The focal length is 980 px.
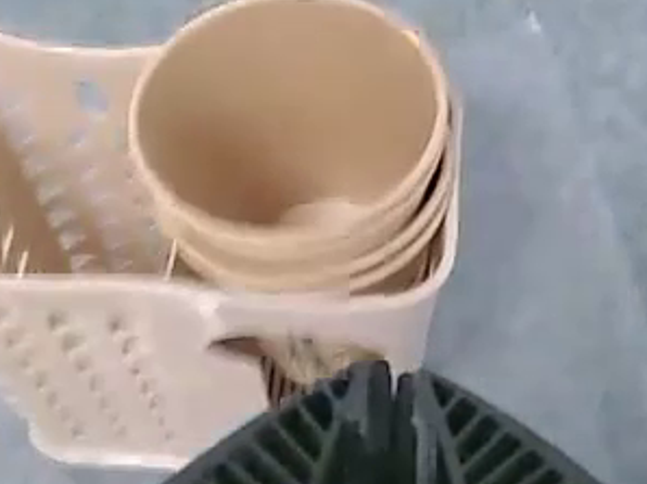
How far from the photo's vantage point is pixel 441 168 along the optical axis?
0.237 m

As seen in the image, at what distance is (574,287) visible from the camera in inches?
16.16

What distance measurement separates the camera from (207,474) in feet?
0.345

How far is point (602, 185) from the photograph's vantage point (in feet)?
1.422

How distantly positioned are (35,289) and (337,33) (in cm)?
9.7

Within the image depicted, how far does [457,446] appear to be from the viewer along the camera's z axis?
0.111 metres

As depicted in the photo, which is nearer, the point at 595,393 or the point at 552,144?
the point at 595,393

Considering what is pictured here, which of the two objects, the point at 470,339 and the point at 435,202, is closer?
the point at 435,202

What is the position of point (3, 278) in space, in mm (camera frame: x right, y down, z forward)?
(-76, 9, 254)

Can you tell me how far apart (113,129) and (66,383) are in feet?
0.258

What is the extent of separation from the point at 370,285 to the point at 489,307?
0.174 meters

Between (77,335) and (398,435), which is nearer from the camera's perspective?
(398,435)

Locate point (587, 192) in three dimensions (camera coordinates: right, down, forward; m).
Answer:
(0.119, -0.022, 0.432)

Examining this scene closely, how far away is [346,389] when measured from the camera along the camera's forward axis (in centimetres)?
12.4

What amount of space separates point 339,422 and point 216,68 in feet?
0.515

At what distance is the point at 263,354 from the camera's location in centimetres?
28.1

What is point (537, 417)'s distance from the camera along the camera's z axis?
0.385m

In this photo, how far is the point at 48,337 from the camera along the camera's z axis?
282 millimetres

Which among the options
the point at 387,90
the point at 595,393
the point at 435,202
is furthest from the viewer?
the point at 595,393

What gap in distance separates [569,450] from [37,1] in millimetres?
322

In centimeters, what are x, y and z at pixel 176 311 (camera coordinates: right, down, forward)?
(-3.6, 1.7, 25.4)

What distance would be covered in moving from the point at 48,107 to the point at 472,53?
23.1 centimetres

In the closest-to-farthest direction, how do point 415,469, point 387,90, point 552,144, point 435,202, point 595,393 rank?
point 415,469
point 435,202
point 387,90
point 595,393
point 552,144
